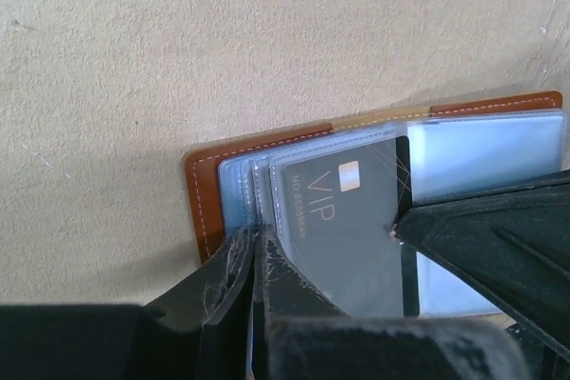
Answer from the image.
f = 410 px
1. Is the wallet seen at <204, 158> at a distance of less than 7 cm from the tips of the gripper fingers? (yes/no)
yes
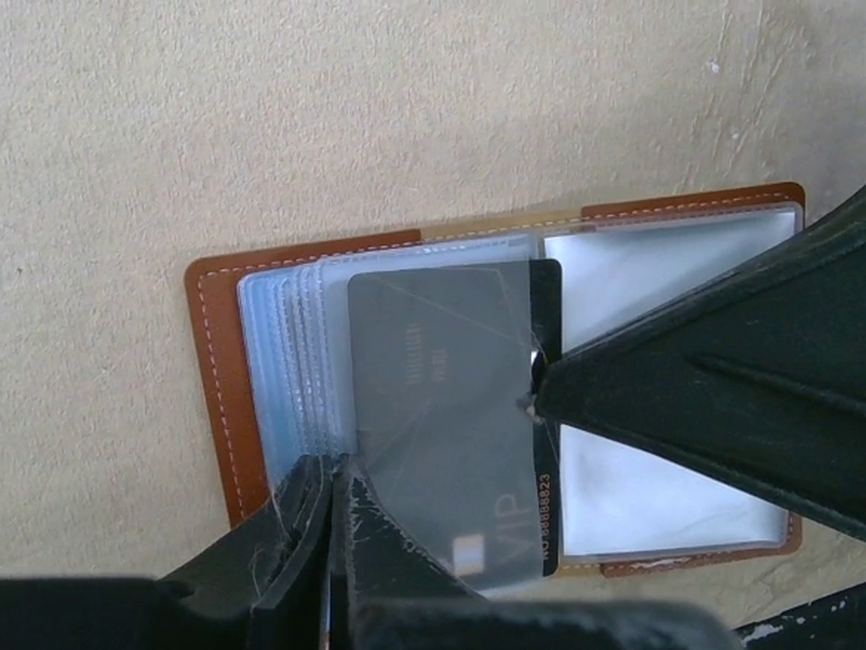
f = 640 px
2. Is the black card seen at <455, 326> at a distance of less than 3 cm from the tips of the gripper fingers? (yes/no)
no
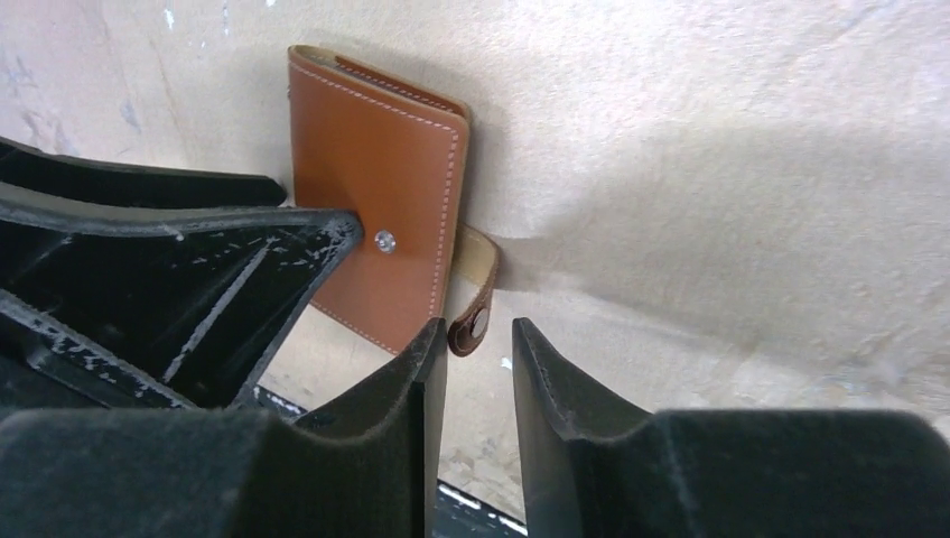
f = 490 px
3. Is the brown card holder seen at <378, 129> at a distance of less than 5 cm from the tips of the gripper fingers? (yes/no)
no
